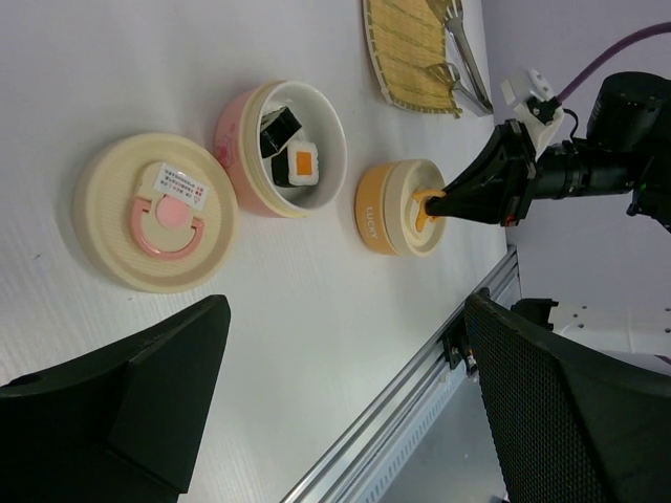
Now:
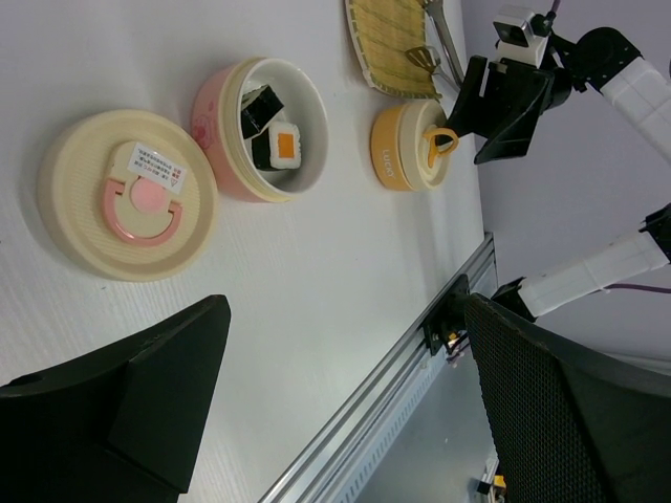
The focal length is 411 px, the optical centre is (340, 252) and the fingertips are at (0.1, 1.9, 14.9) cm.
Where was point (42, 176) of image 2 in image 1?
[77, 195]
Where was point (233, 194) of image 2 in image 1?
[252, 210]
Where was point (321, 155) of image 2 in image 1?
[338, 172]
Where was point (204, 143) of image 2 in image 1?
[226, 162]
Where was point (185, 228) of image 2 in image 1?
[206, 243]
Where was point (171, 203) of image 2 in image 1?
[194, 219]
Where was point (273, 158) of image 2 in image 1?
[291, 176]
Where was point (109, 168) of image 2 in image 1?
[137, 187]
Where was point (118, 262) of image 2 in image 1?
[144, 275]
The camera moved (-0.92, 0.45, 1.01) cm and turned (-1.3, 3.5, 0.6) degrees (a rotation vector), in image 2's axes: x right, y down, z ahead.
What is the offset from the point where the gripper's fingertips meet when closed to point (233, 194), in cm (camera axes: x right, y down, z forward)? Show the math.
Same point in image 1: (252, 210)
Lens distortion: small
Without the rotation = (252, 210) rotated by (1.3, -3.5, -0.6) degrees = (225, 201)
Parallax in x = 225 - 233 = -8 px, too small to triangulate
Estimated depth ≈ 33.8 cm
Right of the camera = (x - centre x) · depth / focal length = (233 - 340) · 33.8 / 411 = -8.8 cm
Down from the camera = (y - centre y) · depth / focal length = (194 - 252) · 33.8 / 411 = -4.8 cm
From the fingertips = (right, down, depth) - fingertips = (-8.8, -4.8, 33.8) - (0.1, 1.9, 14.9) = (-8.9, -6.7, 18.9) cm
Between the fingers? no
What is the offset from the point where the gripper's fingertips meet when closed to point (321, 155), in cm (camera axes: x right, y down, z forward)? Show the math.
Same point in image 1: (338, 172)
Lens distortion: small
Without the rotation = (338, 172) rotated by (1.3, -3.5, -0.6) degrees = (312, 162)
Parallax in x = 312 - 321 = -9 px, too small to triangulate
Estimated depth ≈ 37.3 cm
Right of the camera = (x - centre x) · depth / focal length = (321 - 340) · 37.3 / 411 = -1.7 cm
Down from the camera = (y - centre y) · depth / focal length = (155 - 252) · 37.3 / 411 = -8.8 cm
From the fingertips = (right, down, depth) - fingertips = (-1.7, -8.8, 37.3) - (0.1, 1.9, 14.9) = (-1.8, -10.7, 22.4) cm
Between the fingers? no
